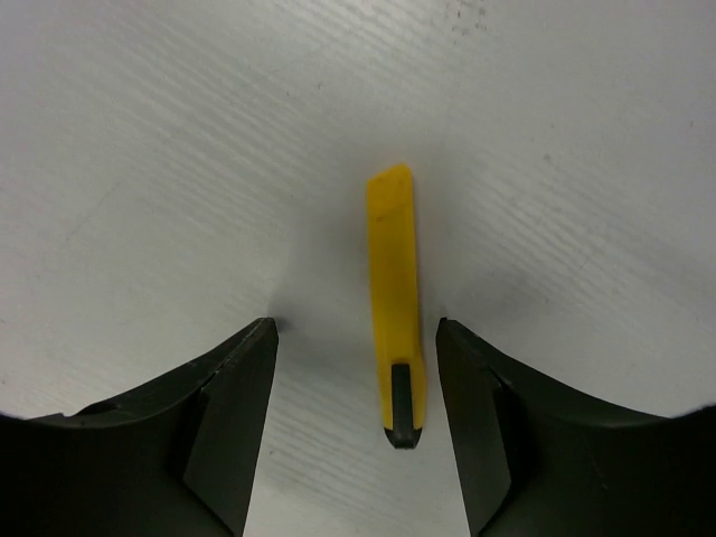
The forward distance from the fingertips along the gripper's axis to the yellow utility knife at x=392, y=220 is 1.5 centimetres.
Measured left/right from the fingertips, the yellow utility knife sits 1.1 centimetres right.
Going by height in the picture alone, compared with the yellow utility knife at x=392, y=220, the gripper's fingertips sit lower.
